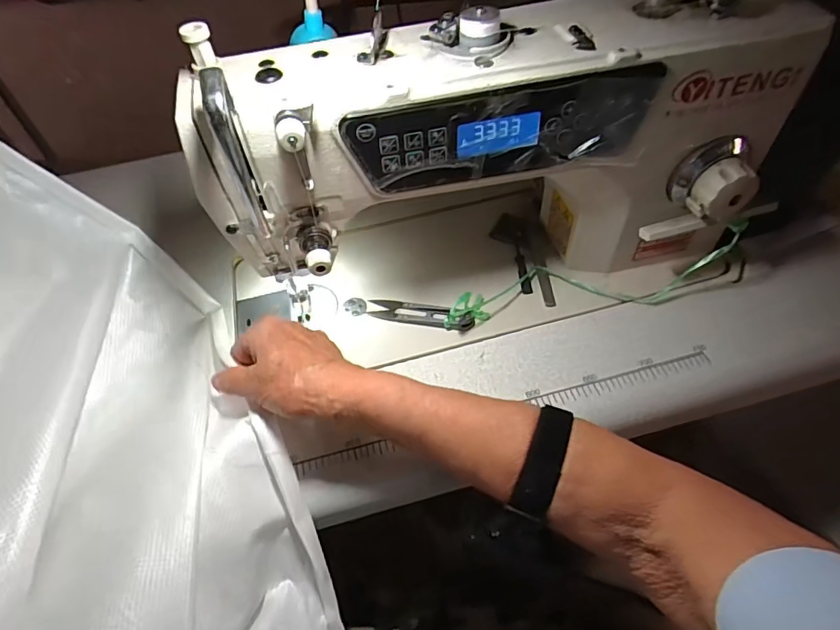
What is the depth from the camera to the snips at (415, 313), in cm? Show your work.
Opposite edges: (369, 310), (474, 324)
True span across the line of sight ≈ 9.8 cm
Span in pixels = √((474 - 369)² + (324 - 310)²) = 106 px
Focal length ≈ 500 px
Depth = focal length × true span / span in pixels = 500 × 9.8 / 106 = 46.2 cm
